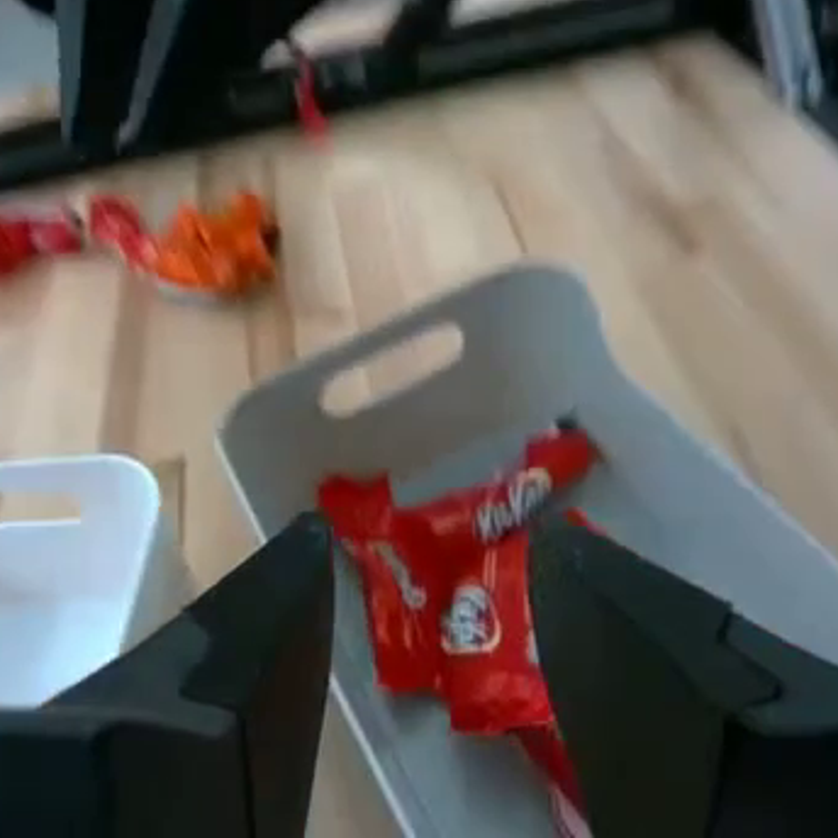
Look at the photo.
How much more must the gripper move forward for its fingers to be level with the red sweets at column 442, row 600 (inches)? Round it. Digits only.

5

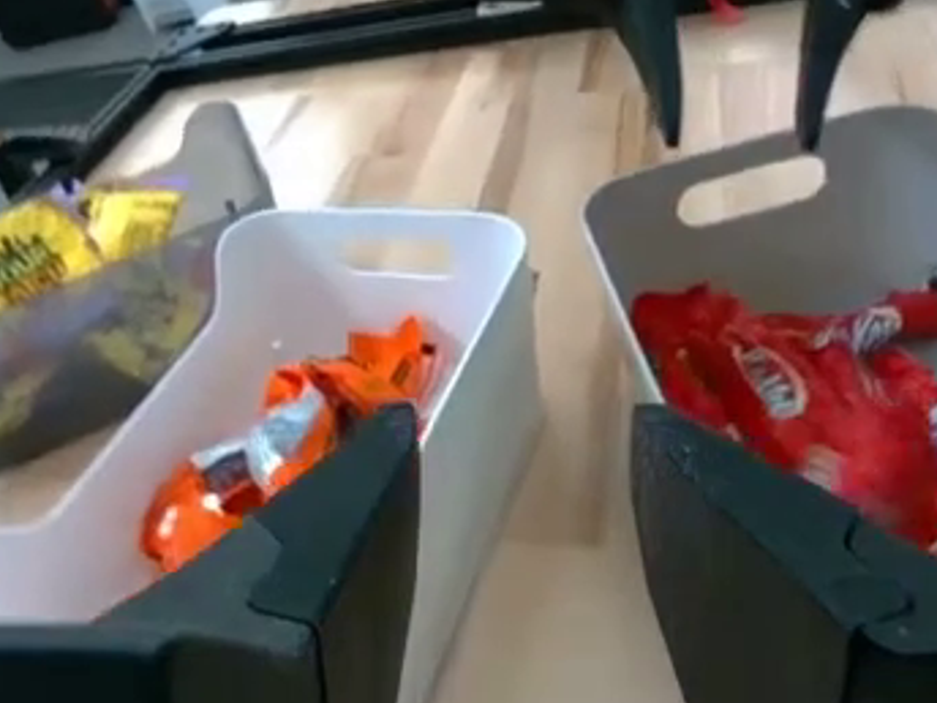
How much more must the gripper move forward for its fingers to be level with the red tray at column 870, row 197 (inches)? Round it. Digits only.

9

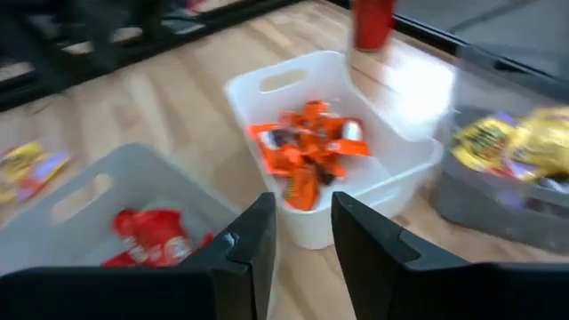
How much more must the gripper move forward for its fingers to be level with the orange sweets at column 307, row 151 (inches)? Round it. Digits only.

8

